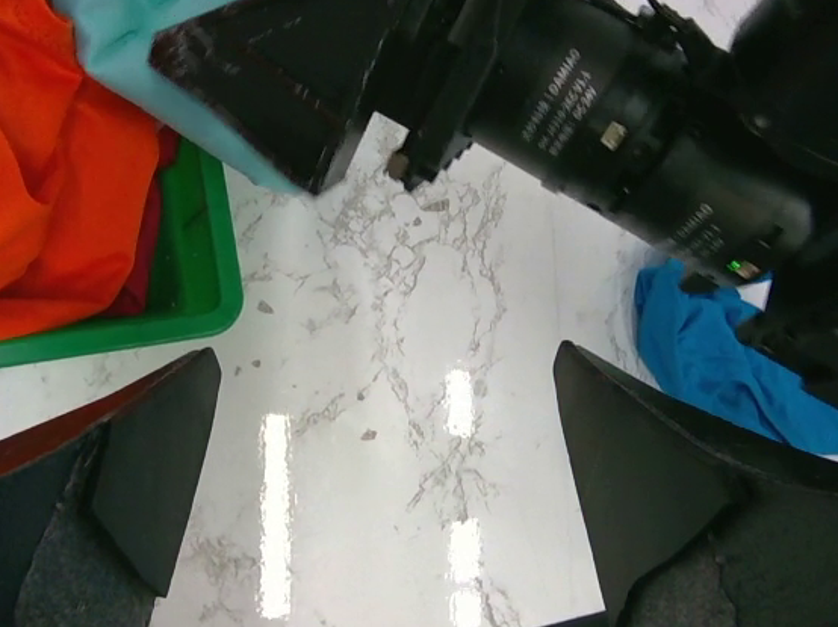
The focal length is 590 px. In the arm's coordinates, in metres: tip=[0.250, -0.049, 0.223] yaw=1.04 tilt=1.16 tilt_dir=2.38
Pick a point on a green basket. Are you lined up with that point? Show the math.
Green basket: at (194, 286)
Going straight down, the gripper lands at: (210, 393)
Gap right in the image ~ -0.017 m
Gap up in the image ~ 0.054 m
Image right, in the arm's axes = (cos(yaw), sin(yaw)) = (cos(1.04), sin(1.04)) = (0.506, 0.862)
Image up, in the arm's axes = (-sin(yaw), cos(yaw)) = (-0.862, 0.506)
Move = gap right * image right + gap up * image up = -0.017 * (0.506, 0.862) + 0.054 * (-0.862, 0.506) = (-0.055, 0.013) m
New position = tip + move = (0.250, -0.049) + (-0.055, 0.013) = (0.195, -0.036) m
Distance to move = sqrt((-0.055)**2 + 0.013**2) = 0.057 m
Lined up (within 0.02 m)? 0.057 >= 0.02, so no
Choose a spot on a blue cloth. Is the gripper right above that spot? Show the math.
Blue cloth: at (695, 357)
Going straight down, the gripper lands at: (210, 393)
Gap right in the image ~ 0.397 m
Gap up in the image ~ 0.035 m
Image right, in the arm's axes = (cos(yaw), sin(yaw)) = (cos(1.04), sin(1.04)) = (0.506, 0.862)
Image up, in the arm's axes = (-sin(yaw), cos(yaw)) = (-0.862, 0.506)
Move = gap right * image right + gap up * image up = 0.397 * (0.506, 0.862) + 0.035 * (-0.862, 0.506) = (0.171, 0.360) m
New position = tip + move = (0.250, -0.049) + (0.171, 0.360) = (0.421, 0.311) m
Distance to move = sqrt(0.171**2 + 0.360**2) = 0.399 m
Lined up (within 0.02 m)? 0.399 >= 0.02, so no
